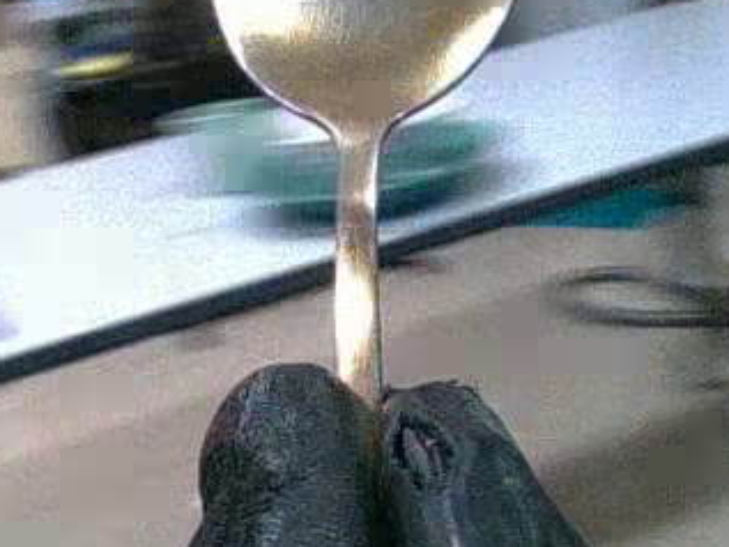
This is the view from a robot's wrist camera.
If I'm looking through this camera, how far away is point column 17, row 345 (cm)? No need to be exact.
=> 56 cm
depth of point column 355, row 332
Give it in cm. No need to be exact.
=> 11 cm
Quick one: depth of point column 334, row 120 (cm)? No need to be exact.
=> 13 cm
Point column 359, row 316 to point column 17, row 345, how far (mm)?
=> 497 mm
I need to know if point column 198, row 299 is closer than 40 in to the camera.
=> yes
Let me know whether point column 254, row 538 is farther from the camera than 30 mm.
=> yes
